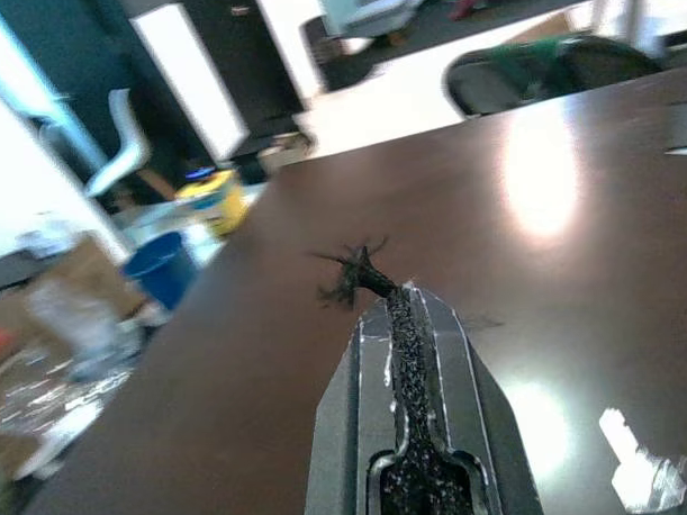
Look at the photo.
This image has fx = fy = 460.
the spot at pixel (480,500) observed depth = 2.5 inches
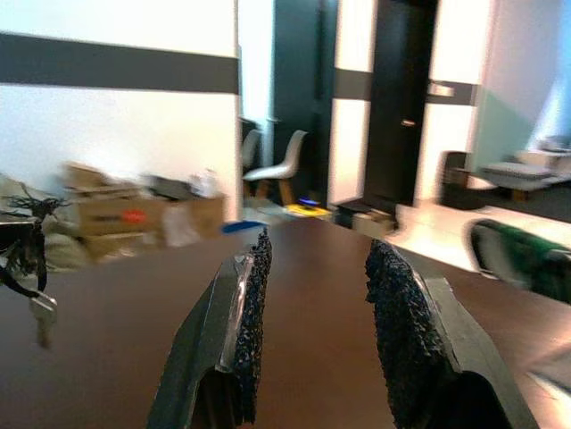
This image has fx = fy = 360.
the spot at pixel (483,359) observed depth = 2.6 inches
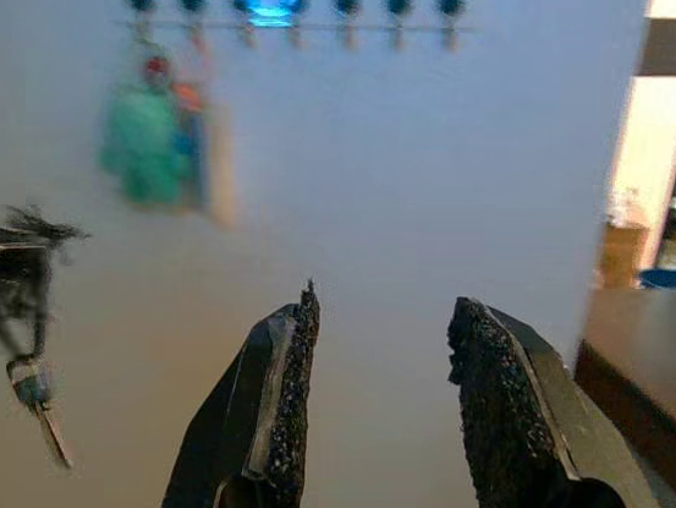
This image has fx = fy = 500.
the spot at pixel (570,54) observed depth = 16.7 inches
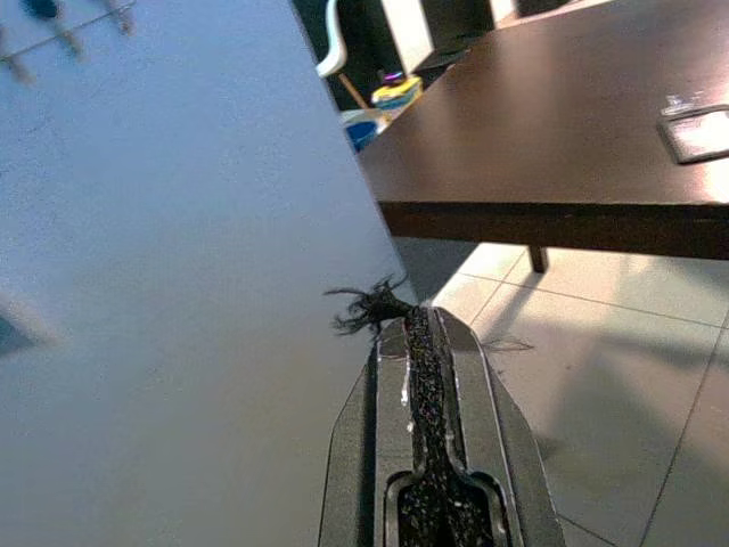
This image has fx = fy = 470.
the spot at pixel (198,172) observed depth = 17.8 inches
